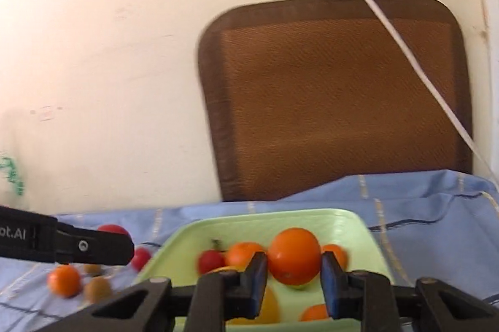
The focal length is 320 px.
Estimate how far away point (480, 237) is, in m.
0.286
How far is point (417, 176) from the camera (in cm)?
42.8
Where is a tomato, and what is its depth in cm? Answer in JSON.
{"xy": [237, 257], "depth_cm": 27.6}
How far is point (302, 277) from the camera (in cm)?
13.3
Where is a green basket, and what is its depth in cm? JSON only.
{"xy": [173, 261], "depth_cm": 25.9}
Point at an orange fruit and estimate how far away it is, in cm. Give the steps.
Pixel: (293, 253)
Edges: (294, 228), (294, 286)
Size in the image = 286 - 228 = 58 px
True size ~ 2.6 cm
Distance = focal length * true size / size in the image = 320 * 2.6 / 58 = 14.3 cm
